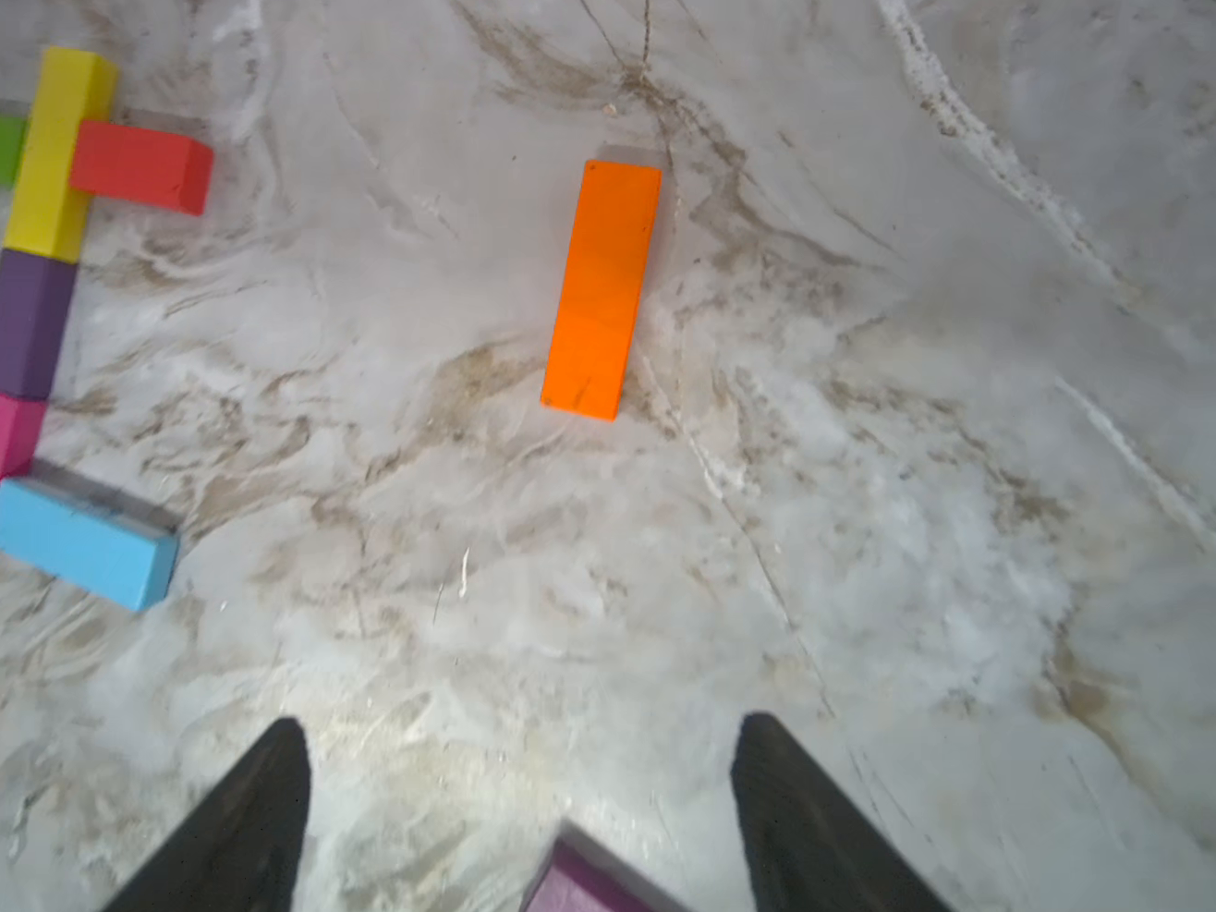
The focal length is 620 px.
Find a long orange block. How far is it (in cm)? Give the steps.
Position in the image: (621, 188)
Edge pixels: (563, 281), (640, 296)
Apparent span = sqrt((640 - 563)**2 + (296 - 281)**2) = 78 px
Actual span ~ 2.9 cm
Depth = focal length * actual span / apparent span = 620 * 2.9 / 78 = 23.1 cm
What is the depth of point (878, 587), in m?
0.220
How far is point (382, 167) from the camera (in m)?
0.265
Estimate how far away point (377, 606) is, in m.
0.256
